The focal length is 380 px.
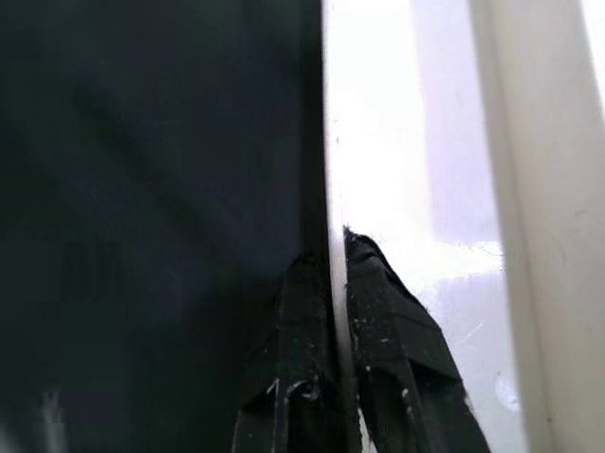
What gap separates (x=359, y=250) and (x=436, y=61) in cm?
11.1

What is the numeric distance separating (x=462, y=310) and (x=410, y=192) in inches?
1.69

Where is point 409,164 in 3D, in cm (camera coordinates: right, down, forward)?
(3.8, -2.1, 13.9)

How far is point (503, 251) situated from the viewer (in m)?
0.131

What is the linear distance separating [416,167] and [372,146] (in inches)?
0.69

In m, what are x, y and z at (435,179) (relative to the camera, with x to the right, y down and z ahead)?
(0.047, -0.015, 0.138)

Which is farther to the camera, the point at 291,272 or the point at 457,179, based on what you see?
the point at 457,179

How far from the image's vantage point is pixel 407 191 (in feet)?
0.442

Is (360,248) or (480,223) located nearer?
(360,248)

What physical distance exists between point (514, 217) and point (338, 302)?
0.299ft

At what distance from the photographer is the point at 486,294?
0.413ft

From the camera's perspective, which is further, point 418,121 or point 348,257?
point 418,121

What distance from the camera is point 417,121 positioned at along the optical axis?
0.478 ft

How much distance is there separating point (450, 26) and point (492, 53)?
21 mm

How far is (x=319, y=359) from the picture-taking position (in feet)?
0.206

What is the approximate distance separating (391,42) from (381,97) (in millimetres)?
27

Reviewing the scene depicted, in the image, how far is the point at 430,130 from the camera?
0.475 feet

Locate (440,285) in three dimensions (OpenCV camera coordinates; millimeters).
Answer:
(45, 21, 125)

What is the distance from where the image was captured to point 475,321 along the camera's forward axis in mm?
123

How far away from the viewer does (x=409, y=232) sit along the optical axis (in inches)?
5.10

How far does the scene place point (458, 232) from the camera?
132 millimetres
